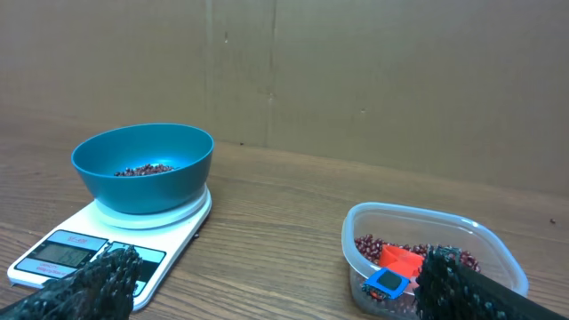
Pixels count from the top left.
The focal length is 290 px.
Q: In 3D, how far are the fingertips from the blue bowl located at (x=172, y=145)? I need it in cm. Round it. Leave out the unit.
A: 40
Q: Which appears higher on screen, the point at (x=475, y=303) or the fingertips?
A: the fingertips
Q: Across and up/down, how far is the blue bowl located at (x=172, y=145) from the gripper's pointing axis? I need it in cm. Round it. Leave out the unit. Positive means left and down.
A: [17, 10]
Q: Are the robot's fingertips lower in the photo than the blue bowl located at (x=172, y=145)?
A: yes
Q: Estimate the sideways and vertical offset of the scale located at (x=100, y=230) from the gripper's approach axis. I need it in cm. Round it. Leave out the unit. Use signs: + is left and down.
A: [22, 15]
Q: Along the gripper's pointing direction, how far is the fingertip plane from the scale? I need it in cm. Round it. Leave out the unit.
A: 20
